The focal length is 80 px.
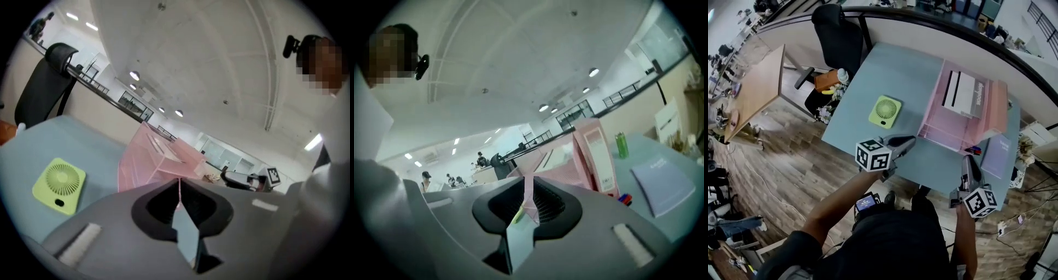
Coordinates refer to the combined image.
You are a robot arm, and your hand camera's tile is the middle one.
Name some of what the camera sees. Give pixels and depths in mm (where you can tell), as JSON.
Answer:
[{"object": "organizer", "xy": [594, 153], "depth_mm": 172}, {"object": "lavender notebook", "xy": [663, 183]}, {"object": "green bottle", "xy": [621, 144]}]

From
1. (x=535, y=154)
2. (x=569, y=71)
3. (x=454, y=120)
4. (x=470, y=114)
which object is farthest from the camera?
(x=569, y=71)

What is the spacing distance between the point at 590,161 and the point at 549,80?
4747 mm

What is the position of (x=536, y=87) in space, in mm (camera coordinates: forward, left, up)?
(3923, -388, 2571)

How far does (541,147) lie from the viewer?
2.758ft

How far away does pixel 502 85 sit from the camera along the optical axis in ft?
9.439

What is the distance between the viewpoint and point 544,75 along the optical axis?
129.62 inches

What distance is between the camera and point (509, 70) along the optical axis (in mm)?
2395

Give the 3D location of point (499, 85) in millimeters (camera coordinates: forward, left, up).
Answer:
(2791, 1151, 1992)

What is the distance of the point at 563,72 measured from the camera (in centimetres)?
351.0

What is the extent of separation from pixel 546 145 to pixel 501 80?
3071 millimetres

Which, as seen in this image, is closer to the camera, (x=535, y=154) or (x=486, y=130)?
(x=535, y=154)

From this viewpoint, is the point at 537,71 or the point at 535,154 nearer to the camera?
the point at 535,154

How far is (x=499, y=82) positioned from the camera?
268.3 centimetres

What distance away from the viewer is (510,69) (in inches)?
92.85

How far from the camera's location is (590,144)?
0.568 feet

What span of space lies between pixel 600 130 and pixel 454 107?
325.2 centimetres

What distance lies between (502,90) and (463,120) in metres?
1.967
